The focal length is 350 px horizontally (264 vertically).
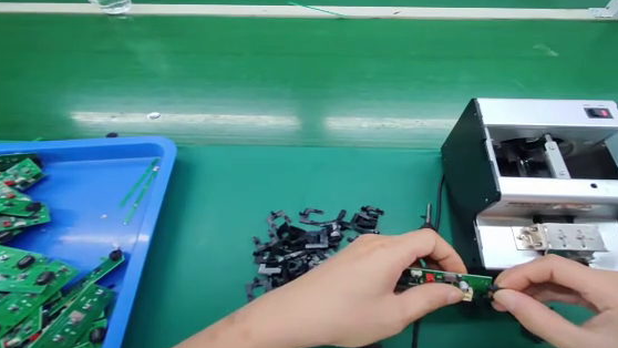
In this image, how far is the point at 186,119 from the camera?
514 millimetres

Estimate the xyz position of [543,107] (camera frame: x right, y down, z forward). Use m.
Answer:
(0.208, -0.077, 0.278)

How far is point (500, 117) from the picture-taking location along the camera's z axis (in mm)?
278

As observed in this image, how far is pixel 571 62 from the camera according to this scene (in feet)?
1.681

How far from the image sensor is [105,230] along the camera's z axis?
0.429 meters

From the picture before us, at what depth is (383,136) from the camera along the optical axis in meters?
0.461

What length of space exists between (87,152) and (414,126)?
426 millimetres

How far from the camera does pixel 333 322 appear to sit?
9.02 inches

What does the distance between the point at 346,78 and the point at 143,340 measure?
0.480 metres

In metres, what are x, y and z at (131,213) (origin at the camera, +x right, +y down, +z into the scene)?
(-0.196, 0.054, 0.432)

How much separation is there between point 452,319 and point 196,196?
1.049ft

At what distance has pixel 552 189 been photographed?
246 mm

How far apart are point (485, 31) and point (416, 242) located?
22.86 inches

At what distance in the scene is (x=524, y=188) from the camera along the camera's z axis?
248 mm

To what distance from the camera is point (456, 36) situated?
569 mm

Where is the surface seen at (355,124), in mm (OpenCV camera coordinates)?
(65, -92, 474)
